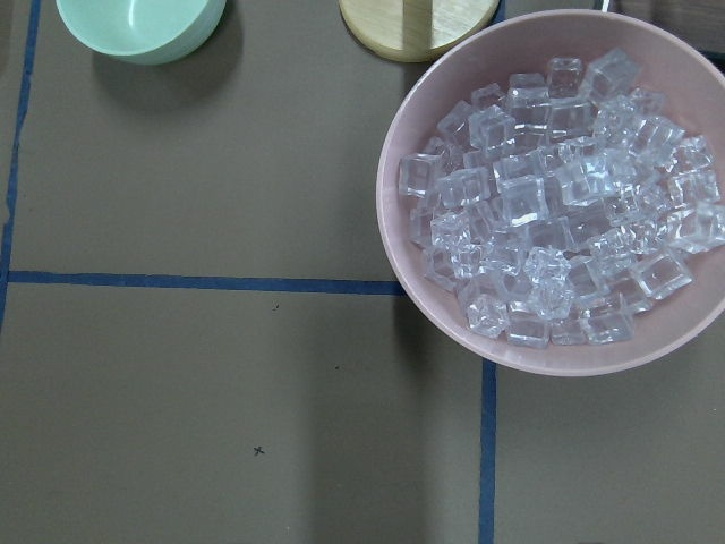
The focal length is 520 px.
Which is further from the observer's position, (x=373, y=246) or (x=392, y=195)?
(x=373, y=246)

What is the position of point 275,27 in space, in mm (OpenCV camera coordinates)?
(-72, -197, 426)

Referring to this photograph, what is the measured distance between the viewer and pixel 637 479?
1.141ft

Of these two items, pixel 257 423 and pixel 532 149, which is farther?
pixel 257 423

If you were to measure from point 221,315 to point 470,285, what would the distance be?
197 millimetres

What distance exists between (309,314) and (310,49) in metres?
0.211

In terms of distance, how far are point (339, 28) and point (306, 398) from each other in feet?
0.950

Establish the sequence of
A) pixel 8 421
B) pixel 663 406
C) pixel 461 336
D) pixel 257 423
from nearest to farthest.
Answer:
1. pixel 461 336
2. pixel 663 406
3. pixel 257 423
4. pixel 8 421

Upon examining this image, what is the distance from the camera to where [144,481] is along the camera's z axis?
403 mm

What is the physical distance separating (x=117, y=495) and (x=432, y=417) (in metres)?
0.252

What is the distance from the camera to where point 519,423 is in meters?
0.363

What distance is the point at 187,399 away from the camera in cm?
40.5

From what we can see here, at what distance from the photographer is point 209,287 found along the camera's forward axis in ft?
1.351

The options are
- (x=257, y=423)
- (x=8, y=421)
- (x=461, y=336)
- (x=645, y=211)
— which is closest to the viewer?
(x=461, y=336)

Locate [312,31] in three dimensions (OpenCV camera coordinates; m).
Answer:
(-0.042, -0.192, 0.420)

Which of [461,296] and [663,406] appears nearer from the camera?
[461,296]

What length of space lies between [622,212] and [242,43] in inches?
12.51

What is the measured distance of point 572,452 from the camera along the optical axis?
356 millimetres

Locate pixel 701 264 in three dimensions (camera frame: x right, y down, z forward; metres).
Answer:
(0.194, -0.003, 0.300)

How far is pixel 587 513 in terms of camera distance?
35.0cm

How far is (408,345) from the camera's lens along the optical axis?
1.252 ft

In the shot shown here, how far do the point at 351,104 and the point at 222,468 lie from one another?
11.62 inches

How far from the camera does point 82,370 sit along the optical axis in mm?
422
